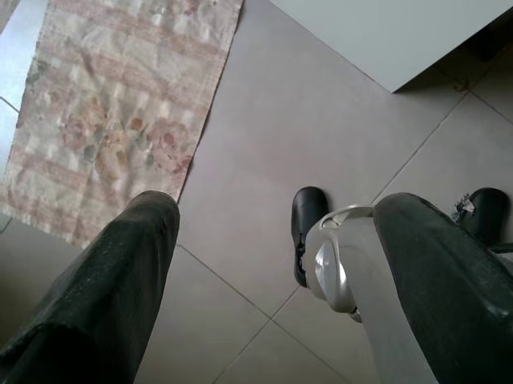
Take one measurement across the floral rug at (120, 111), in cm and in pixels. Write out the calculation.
Real size ≈ 38.2 cm
Edges: (25, 85), (200, 134)
Size in pixels = √((200 − 25)² + (134 − 85)²) = 182 px
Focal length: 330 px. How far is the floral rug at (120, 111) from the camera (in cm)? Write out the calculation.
Distance from the camera = focal length × real size ÷ size in pixels = 330 × 38.2 ÷ 182 = 69.3 cm
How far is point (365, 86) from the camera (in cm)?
60.2
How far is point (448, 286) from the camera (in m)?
0.067
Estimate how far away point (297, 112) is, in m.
0.619
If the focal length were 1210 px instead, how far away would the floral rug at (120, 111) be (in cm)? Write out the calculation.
Distance from the camera = focal length × real size ÷ size in pixels = 1210 × 38.2 ÷ 182 = 254.0 cm
